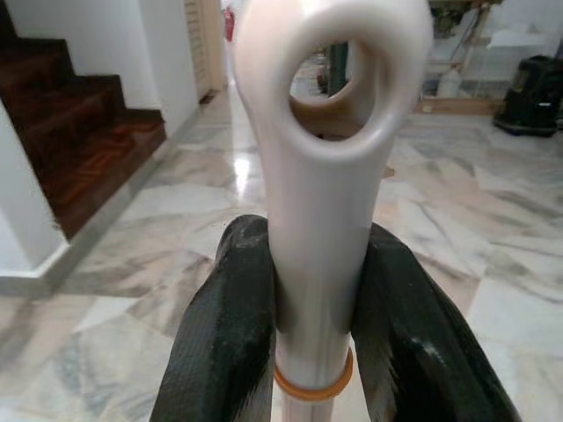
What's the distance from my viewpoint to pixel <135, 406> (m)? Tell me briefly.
The depth of pixel <135, 406> is 0.784 m.
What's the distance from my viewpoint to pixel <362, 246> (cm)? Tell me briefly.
From the lens, pixel <362, 246> is about 7.1 cm away.
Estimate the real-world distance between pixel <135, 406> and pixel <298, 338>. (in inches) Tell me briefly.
The distance separating pixel <135, 406> and pixel <298, 338> is roughly 34.5 in.
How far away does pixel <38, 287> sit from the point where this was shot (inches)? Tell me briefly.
Pixel <38, 287> has a depth from the camera of 39.4 in.
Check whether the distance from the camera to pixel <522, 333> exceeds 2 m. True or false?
False.
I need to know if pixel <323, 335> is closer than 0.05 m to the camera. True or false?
False.
